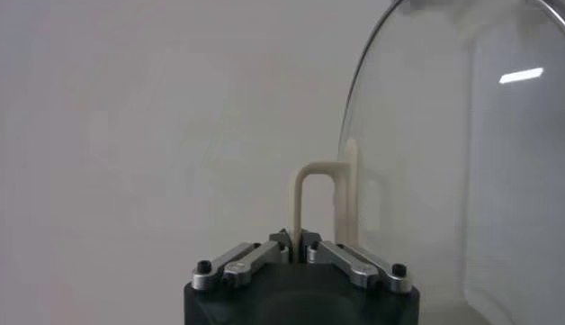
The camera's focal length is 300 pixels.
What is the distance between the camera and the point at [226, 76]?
60.2 cm.
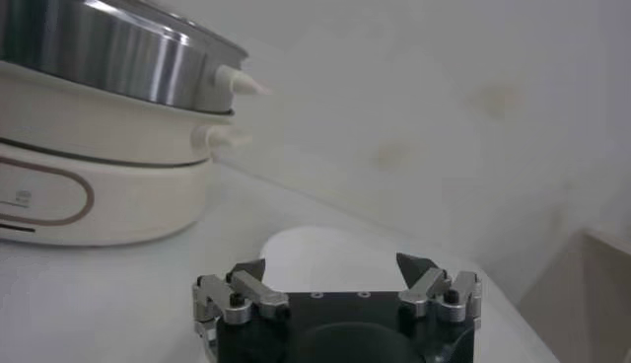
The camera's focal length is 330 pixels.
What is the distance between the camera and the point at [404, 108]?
65.5 cm.
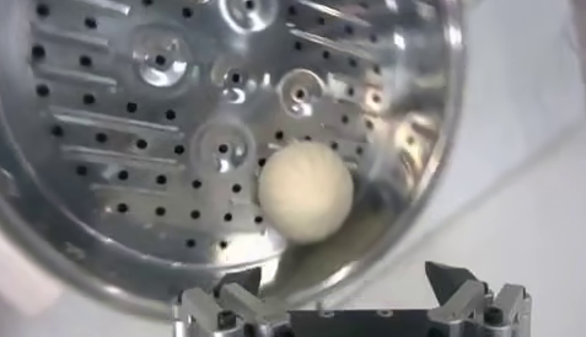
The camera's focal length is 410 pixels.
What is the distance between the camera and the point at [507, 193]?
59.2 cm.
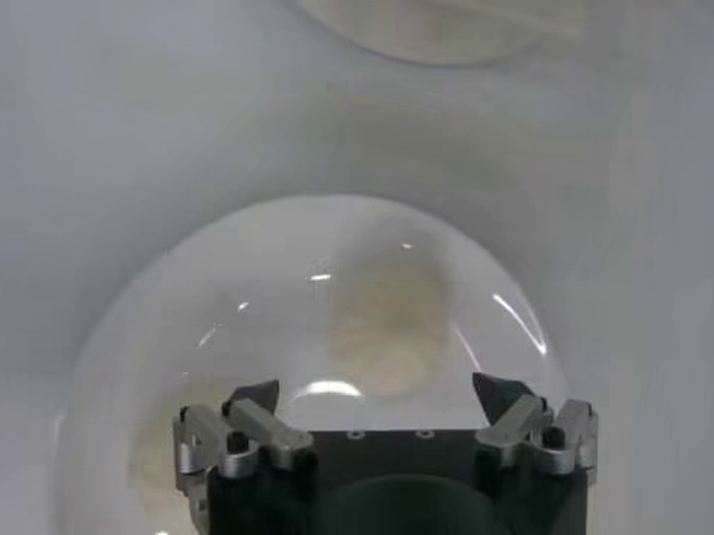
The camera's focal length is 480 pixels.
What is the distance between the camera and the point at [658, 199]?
37.2 cm.
